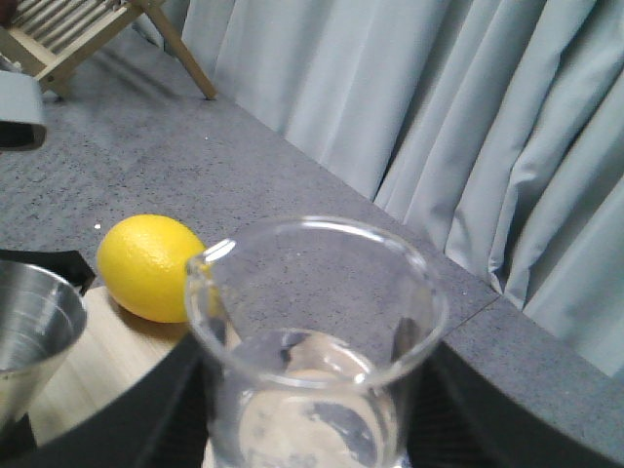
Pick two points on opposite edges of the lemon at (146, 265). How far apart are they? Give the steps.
Real size: about 6.7 cm
Edge pixels: (134, 314), (160, 214)
Size in pixels = sqrt((160 - 134)^2 + (314 - 214)^2) = 103 px
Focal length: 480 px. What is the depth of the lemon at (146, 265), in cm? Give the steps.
Depth = focal length * real size / size in pixels = 480 * 6.7 / 103 = 31.2 cm
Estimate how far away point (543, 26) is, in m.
0.468
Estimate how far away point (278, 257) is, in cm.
11.7
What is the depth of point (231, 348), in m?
0.118
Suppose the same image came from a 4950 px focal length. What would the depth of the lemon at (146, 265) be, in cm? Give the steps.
Depth = focal length * real size / size in pixels = 4950 * 6.7 / 103 = 322.0 cm
